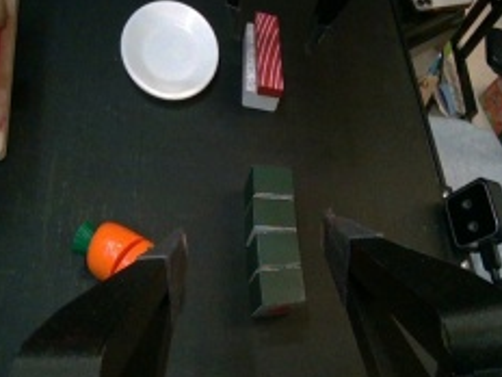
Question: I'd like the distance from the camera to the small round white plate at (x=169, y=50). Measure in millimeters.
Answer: Roughly 350 mm

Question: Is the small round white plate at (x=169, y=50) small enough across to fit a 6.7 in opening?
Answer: Yes

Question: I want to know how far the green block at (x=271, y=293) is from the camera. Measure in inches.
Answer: Roughly 10 in

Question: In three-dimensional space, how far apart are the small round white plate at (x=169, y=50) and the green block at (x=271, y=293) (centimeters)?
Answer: Roughly 21 cm

